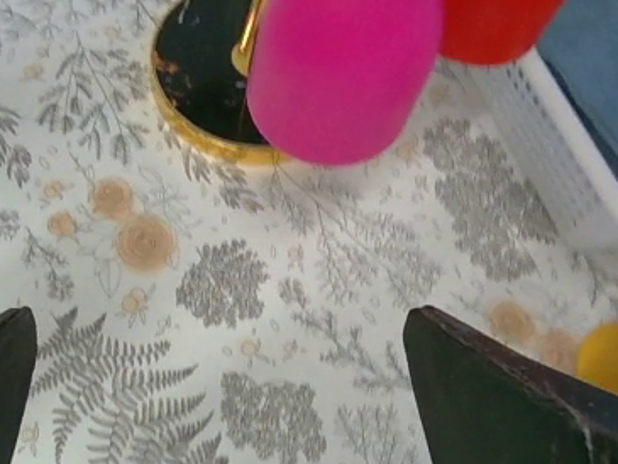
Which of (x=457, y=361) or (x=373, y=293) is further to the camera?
(x=373, y=293)

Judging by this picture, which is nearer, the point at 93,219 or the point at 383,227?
the point at 93,219

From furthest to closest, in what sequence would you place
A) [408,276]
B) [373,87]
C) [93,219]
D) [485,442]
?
1. [408,276]
2. [93,219]
3. [373,87]
4. [485,442]

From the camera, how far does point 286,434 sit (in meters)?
0.41

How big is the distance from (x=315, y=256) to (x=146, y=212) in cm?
11.9

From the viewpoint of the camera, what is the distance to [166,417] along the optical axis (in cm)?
39.6

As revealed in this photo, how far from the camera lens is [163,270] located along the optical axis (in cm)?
43.1

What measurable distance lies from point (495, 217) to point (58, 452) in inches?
13.18

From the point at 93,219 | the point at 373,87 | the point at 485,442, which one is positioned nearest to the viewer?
the point at 485,442

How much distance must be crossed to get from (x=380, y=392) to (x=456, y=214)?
0.467ft

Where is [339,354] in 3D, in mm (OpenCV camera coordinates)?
(19, 79, 433)

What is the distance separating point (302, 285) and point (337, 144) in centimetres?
16.2

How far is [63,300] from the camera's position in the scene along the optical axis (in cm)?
41.0

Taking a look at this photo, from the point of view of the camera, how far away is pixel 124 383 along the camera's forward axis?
398 mm

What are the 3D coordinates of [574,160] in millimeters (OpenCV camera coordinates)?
(161, -44, 426)

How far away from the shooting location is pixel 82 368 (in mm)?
397

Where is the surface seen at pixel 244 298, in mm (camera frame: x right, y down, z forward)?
(-43, 44, 434)

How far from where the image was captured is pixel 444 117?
52.0 cm

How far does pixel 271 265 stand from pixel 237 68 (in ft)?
0.48

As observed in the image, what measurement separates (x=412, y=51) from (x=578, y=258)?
28.6 centimetres

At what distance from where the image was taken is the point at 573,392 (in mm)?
98

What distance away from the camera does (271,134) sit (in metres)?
0.31

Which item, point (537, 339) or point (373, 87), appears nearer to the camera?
point (373, 87)
